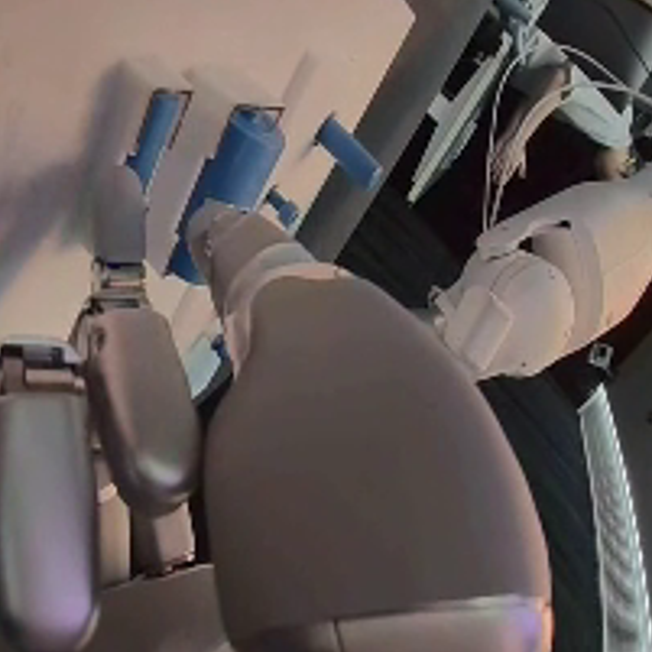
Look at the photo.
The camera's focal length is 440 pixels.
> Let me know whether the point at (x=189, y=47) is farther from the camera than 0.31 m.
No
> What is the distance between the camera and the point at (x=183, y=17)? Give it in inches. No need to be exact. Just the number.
4
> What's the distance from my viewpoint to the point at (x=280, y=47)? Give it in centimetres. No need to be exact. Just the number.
17
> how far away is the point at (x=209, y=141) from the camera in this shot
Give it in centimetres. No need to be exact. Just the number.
14
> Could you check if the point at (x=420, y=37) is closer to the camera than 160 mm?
No
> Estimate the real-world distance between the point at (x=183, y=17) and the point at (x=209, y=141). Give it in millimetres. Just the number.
35
